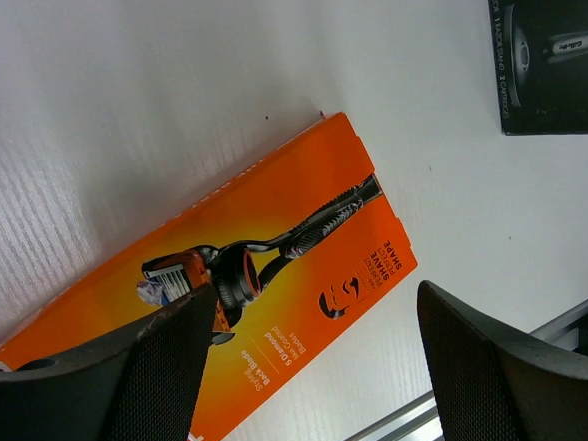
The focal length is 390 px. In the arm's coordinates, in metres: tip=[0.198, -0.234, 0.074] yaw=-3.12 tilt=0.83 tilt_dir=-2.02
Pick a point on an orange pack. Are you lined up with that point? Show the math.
Orange pack: pixel (301, 244)
Where the gripper would land if lowered straight down: (272, 267)
Error right in the picture ≈ 0.015 m
Error up in the picture ≈ 0.010 m
Picture right, in the arm's axes = (cos(yaw), sin(yaw)) = (cos(-3.12), sin(-3.12)) = (-1.000, -0.022)
Picture up, in the arm's axes = (-sin(yaw), cos(yaw)) = (0.022, -1.000)
Move = error right × picture right + error up × picture up = 0.015 × (-1.000, -0.022) + 0.010 × (0.022, -1.000) = (-0.015, -0.010) m
Goal = tip + move = (0.198, -0.234) + (-0.015, -0.010) = (0.183, -0.244) m
Distance to move = √((-0.015)² + (-0.010)²) = 0.018 m
Lined up (within 0.02 m)? 0.018 < 0.02, so yes
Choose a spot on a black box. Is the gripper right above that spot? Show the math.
Black box: pixel (563, 50)
Where the gripper would land if lowered straight down: (272, 267)
Error right in the picture ≈ 0.158 m
Error up in the picture ≈ 0.111 m
Picture right, in the arm's axes = (cos(yaw), sin(yaw)) = (cos(-3.12), sin(-3.12)) = (-1.000, -0.022)
Picture up, in the arm's axes = (-sin(yaw), cos(yaw)) = (0.022, -1.000)
Move = error right × picture right + error up × picture up = 0.158 × (-1.000, -0.022) + 0.111 × (0.022, -1.000) = (-0.156, -0.114) m
Goal = tip + move = (0.198, -0.234) + (-0.156, -0.114) = (0.042, -0.348) m
Distance to move = √((-0.156)² + (-0.114)²) = 0.193 m
Lined up (within 0.02 m)? 0.193 ≥ 0.02, so no
